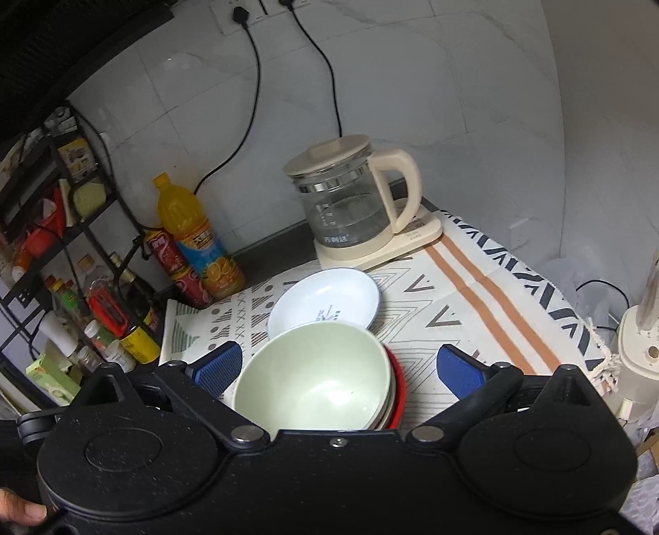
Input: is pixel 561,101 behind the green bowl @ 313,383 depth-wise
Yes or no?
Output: yes
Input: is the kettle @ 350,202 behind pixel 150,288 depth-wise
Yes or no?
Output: no
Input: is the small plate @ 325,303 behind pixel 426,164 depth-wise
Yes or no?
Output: no
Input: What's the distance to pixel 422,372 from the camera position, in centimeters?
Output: 33.2cm.
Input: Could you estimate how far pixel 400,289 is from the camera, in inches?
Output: It's roughly 17.6in from the lens.
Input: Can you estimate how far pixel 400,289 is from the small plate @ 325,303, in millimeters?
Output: Just about 116mm.
